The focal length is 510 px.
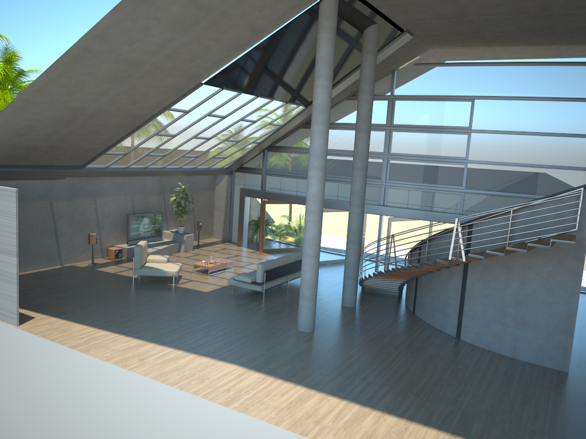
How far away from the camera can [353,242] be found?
12.7 m

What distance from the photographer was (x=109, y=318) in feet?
36.0

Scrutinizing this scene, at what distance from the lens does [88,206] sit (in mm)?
15740

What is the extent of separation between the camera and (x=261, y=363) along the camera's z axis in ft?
30.1

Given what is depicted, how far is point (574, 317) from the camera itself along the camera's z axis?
949cm

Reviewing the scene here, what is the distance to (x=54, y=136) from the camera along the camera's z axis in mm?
11597

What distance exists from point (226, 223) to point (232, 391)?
43.0ft

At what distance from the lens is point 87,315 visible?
11052 millimetres

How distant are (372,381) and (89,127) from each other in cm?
845

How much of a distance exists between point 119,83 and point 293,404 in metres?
7.13

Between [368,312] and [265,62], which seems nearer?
[265,62]

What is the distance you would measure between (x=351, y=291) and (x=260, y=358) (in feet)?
13.6

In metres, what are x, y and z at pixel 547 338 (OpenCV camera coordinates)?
(4.89, 2.28, 9.76)

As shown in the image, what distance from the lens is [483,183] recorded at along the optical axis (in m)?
15.0

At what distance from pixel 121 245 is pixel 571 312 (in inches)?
520

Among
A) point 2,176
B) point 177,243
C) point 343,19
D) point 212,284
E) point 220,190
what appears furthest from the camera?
point 220,190

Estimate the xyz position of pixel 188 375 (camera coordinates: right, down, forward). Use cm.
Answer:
(-174, 261, 848)

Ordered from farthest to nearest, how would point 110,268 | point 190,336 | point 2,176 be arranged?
1. point 110,268
2. point 2,176
3. point 190,336

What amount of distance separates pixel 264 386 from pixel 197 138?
8761 millimetres

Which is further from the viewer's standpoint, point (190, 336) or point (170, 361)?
point (190, 336)

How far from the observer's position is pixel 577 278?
941 cm

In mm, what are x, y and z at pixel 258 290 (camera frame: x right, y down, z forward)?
(-875, 1817, 13048)

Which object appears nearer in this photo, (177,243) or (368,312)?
(368,312)
